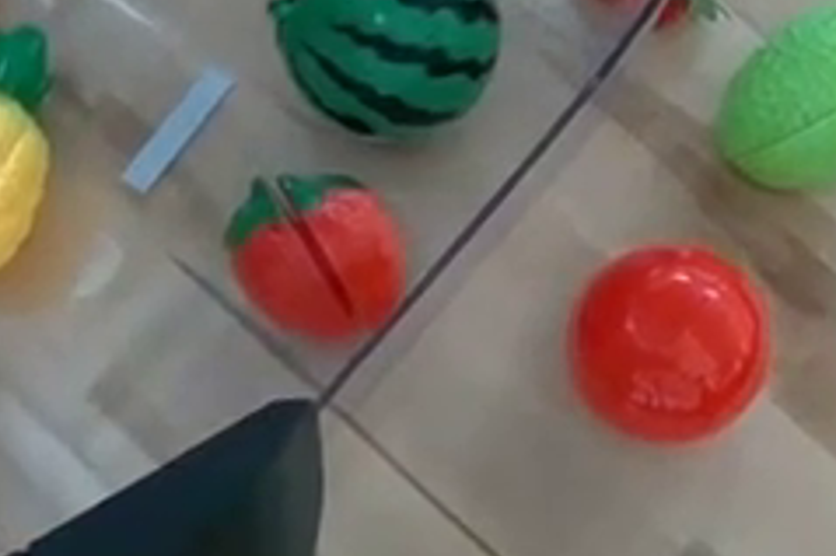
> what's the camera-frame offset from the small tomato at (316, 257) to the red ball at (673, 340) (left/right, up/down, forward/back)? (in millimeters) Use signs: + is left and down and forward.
-93, 22, 0
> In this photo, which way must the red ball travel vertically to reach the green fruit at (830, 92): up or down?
up
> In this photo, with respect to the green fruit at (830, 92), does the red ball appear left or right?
left
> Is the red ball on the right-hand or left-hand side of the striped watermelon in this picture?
right
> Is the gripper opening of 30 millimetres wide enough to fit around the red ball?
no
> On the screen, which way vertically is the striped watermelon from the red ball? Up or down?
up
